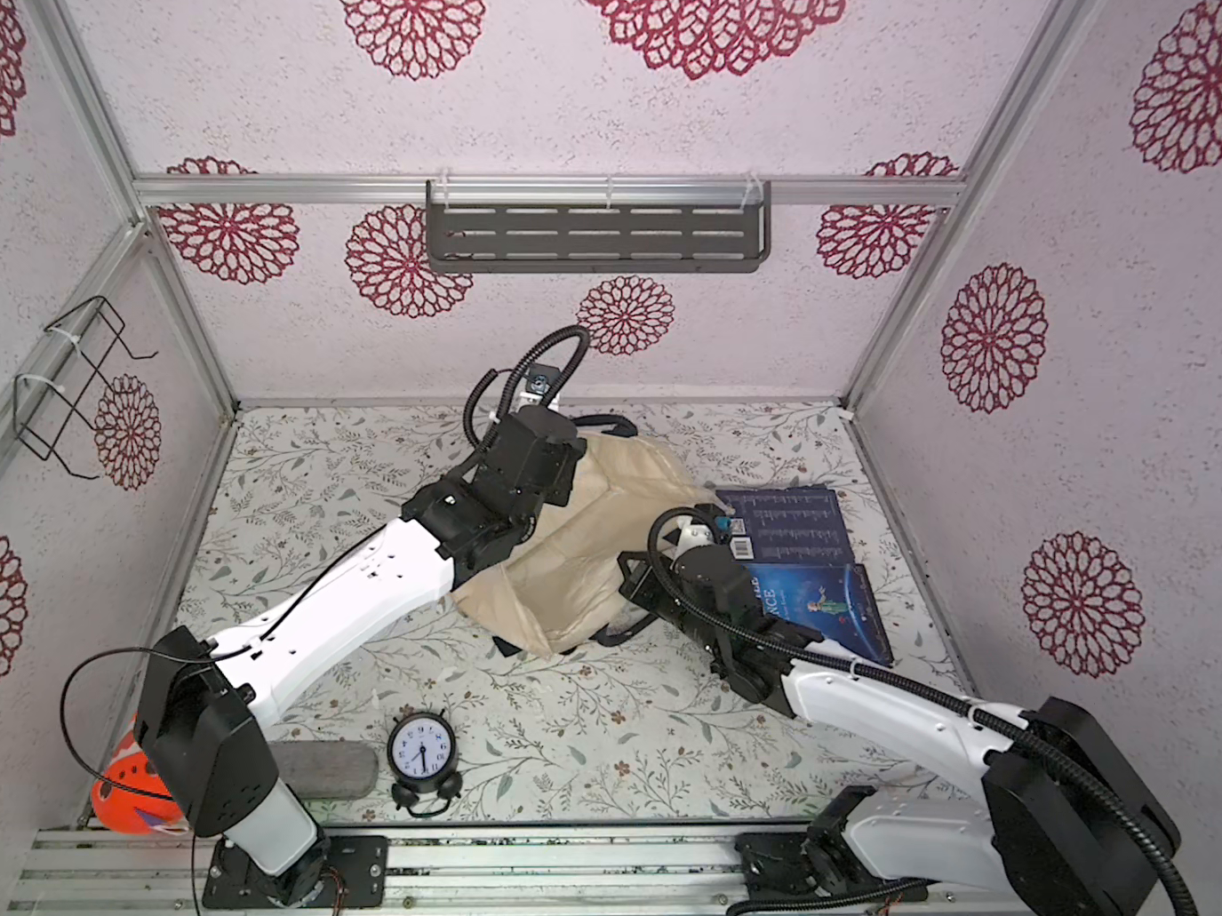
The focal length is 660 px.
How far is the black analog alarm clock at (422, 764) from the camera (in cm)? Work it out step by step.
True span ≈ 7.7 cm
Opposite edges: (391, 767), (454, 761)
Span in the image = sqrt((454 - 391)^2 + (767 - 761)^2) = 63 px
Distance = focal length * true span / span in the image = 660 * 7.7 / 63 = 80.7 cm
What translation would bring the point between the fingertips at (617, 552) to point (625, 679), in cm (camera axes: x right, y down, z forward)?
1.8, 18.0, 4.7
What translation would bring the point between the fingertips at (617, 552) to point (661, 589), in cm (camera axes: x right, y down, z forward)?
1.4, 1.2, -19.4
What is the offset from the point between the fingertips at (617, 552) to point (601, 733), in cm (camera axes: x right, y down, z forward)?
-2.0, 23.6, 0.4
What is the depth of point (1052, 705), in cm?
46.3
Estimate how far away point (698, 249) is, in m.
0.955
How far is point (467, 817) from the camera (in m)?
0.794
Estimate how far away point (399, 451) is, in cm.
116.8
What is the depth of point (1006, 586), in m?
0.911
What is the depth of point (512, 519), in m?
0.572
